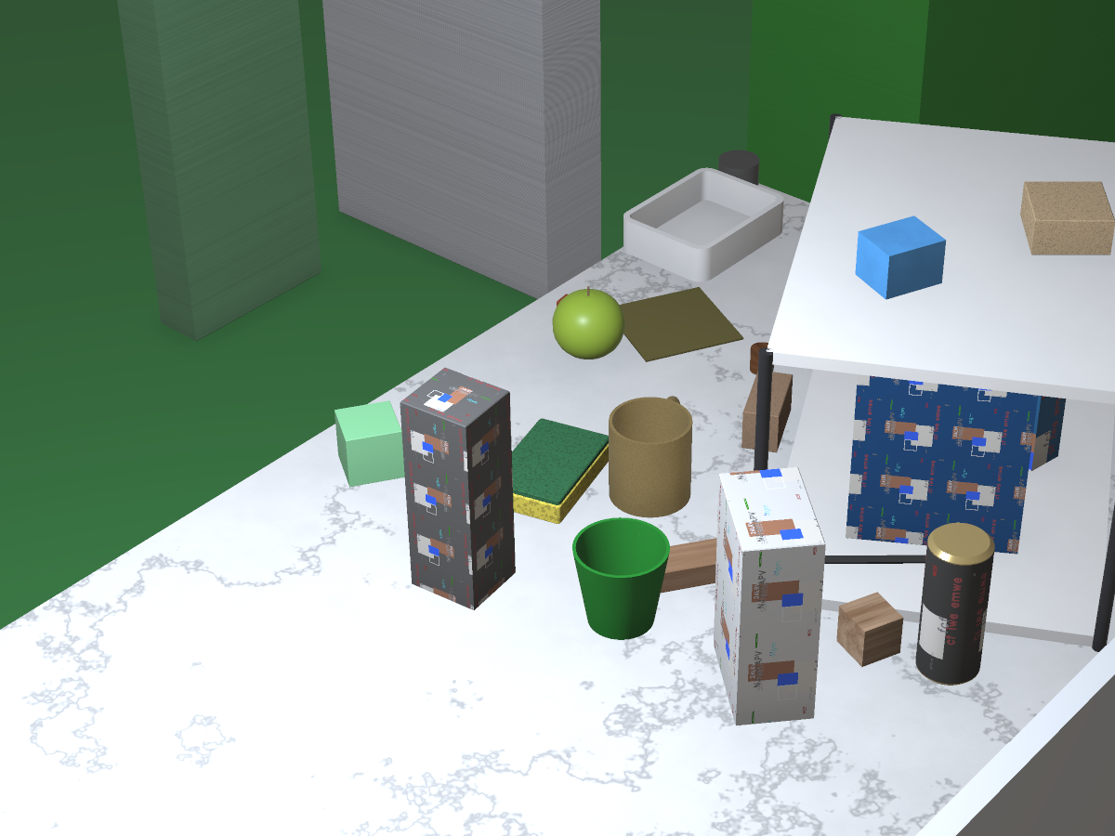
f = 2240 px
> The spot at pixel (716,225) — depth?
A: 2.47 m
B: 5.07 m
A
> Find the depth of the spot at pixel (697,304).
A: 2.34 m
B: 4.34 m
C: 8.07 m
A
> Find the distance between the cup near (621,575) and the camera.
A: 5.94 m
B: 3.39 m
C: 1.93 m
C
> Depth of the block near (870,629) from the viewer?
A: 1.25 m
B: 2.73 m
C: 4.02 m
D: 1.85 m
D
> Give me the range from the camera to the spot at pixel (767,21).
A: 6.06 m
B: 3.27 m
B
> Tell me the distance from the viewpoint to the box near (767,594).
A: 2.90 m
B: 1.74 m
B
